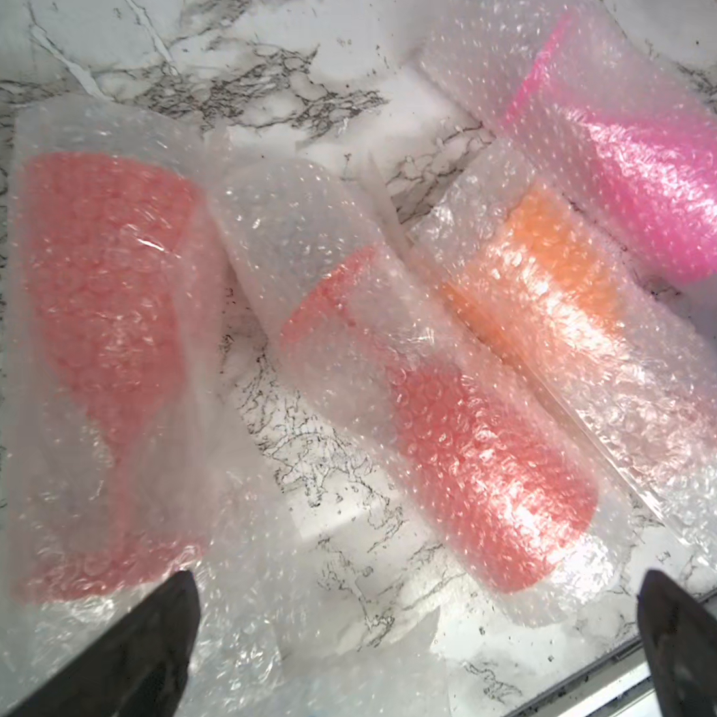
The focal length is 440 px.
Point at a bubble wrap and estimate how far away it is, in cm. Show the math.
Pixel: (387, 365)
Edge pixels: (229, 182), (597, 593)
Size in pixels = sqrt((597 - 229)^2 + (593 - 182)^2) = 552 px
Real size ≈ 24.6 cm
Distance from the camera = focal length * real size / size in pixels = 440 * 24.6 / 552 = 19.6 cm
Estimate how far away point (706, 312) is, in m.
0.339
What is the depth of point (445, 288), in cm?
24.2
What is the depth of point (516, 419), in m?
0.213
